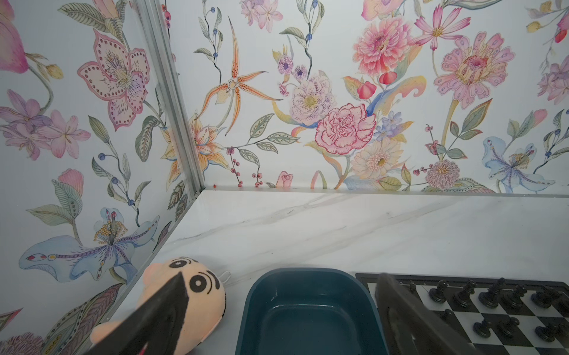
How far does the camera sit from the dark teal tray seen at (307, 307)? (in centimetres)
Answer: Its depth is about 30.6 cm.
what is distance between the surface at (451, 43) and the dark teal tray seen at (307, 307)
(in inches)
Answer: ~23.0 in
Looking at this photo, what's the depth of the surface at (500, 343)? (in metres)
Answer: About 0.249 m from the camera.
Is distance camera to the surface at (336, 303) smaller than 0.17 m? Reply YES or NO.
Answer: NO
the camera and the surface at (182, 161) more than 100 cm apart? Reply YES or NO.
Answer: NO
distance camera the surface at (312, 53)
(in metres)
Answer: The camera is 0.468 m from the surface at (312, 53).
